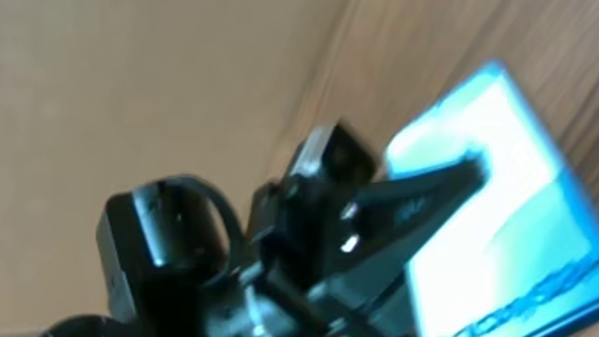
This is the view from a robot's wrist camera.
The real-world distance between the spot at pixel [435, 336] and the spot at pixel [502, 43] is approximately 28 centimeters.
The real-world distance between the spot at pixel [89, 194] and the spot at pixel [114, 43] is approximately 22 centimeters.
The real-world distance between the spot at pixel [155, 261] and the spot at pixel [162, 91] is approximately 32 centimeters.
The spot at pixel [162, 91] sits 59 centimeters from the camera.
From the viewpoint of this photo, the spot at pixel [502, 43] is 43 centimeters away.
Measured from the camera, the spot at pixel [252, 272] is 26 centimeters away.
